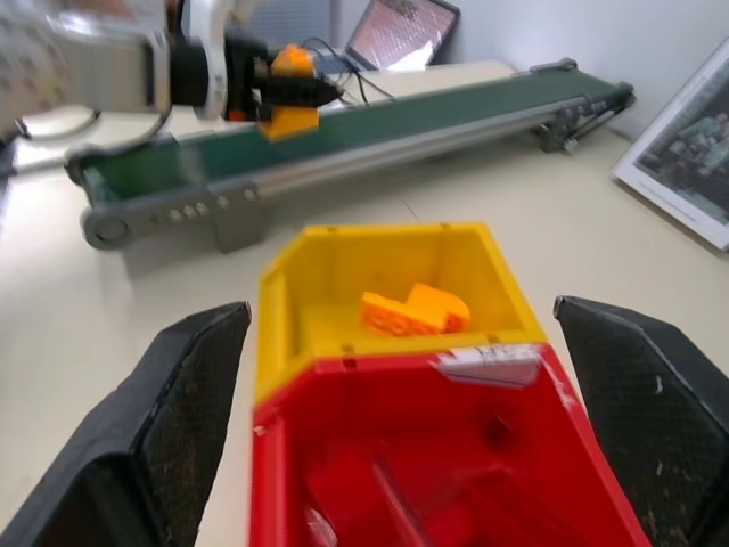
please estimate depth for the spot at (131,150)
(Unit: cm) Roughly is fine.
Around 40 cm

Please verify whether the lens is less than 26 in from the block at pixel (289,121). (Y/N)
Y

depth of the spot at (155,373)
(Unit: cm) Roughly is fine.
Around 7 cm

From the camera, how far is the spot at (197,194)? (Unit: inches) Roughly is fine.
Around 14 in

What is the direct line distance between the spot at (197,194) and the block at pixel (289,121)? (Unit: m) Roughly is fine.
Around 0.09 m

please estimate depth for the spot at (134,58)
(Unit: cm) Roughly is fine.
Around 30 cm

